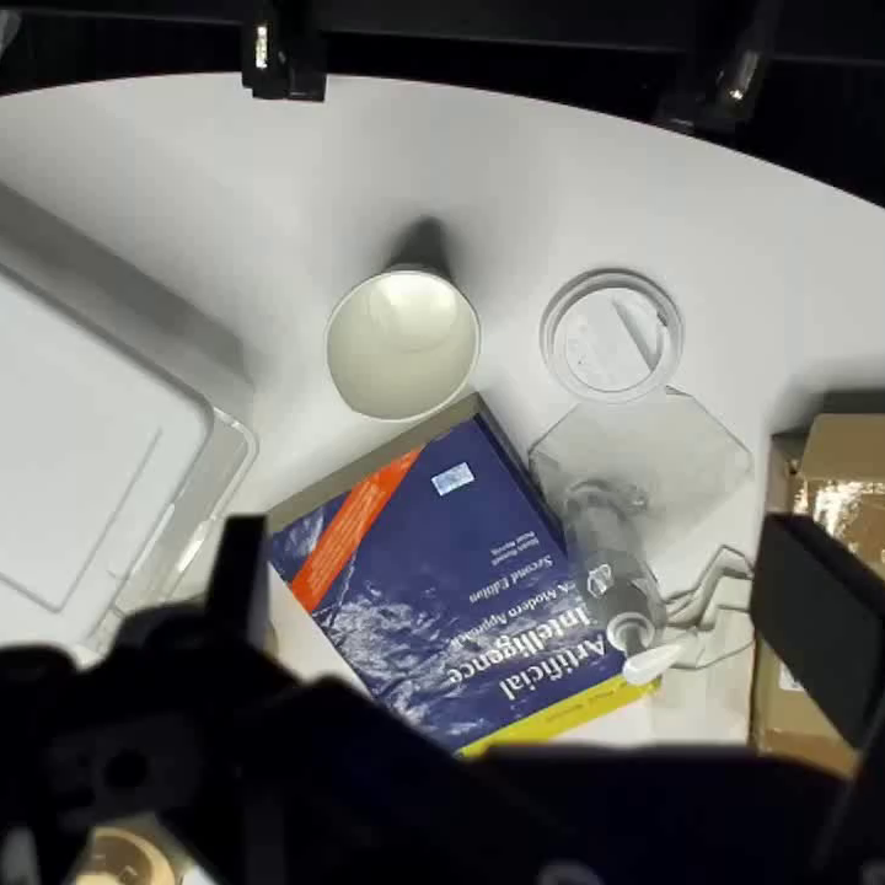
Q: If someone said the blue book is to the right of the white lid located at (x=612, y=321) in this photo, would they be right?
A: no
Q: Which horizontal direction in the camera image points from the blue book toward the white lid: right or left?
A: right
